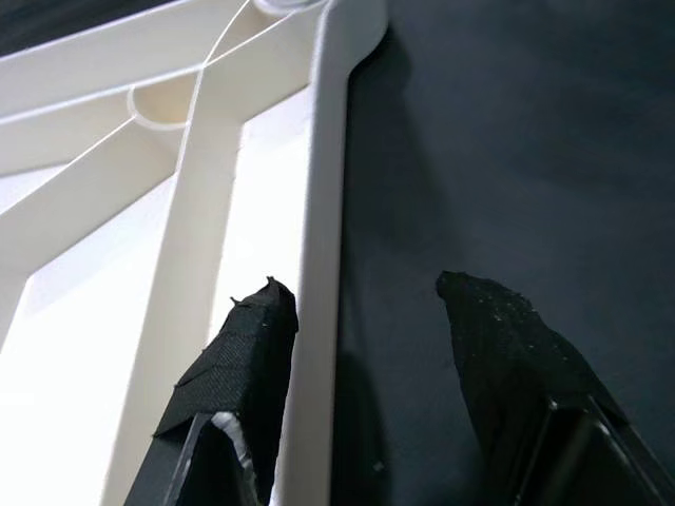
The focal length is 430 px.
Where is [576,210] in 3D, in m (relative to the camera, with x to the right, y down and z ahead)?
(0.081, -0.014, 0.145)

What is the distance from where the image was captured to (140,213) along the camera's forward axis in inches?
8.74

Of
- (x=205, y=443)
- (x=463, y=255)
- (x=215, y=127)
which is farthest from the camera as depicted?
(x=215, y=127)

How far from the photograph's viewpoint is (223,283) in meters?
0.178

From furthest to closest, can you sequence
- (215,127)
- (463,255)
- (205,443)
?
(215,127) → (463,255) → (205,443)

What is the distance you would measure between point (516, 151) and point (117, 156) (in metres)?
0.184

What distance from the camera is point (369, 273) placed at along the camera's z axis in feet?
0.517

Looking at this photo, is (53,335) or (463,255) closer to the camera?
(463,255)

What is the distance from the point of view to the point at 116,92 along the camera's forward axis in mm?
227

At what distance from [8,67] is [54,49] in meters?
0.033

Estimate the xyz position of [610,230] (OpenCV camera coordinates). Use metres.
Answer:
(0.088, -0.007, 0.138)

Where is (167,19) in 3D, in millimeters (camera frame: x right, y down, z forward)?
(-92, -123, 224)

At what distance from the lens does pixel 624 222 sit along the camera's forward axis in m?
0.137

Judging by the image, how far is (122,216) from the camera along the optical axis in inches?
8.90

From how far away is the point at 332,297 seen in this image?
0.145m

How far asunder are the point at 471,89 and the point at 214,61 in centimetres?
11.8

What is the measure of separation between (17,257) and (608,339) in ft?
0.877

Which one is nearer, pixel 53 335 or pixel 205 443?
pixel 205 443

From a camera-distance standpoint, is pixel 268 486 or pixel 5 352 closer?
pixel 268 486

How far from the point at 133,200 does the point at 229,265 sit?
8.4 cm

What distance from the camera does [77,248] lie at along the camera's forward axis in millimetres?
229

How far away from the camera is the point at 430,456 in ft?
0.396

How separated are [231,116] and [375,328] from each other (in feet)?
0.441
